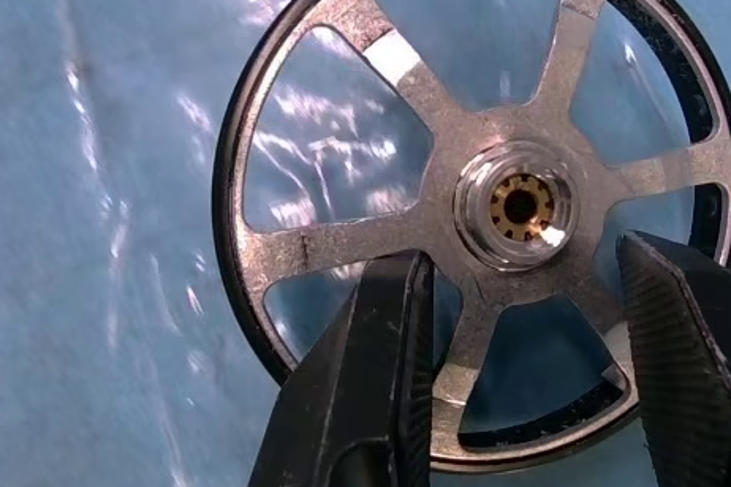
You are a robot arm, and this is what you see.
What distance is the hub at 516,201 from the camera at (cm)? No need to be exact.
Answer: 9 cm
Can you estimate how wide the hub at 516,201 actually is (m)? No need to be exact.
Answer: 0.02 m
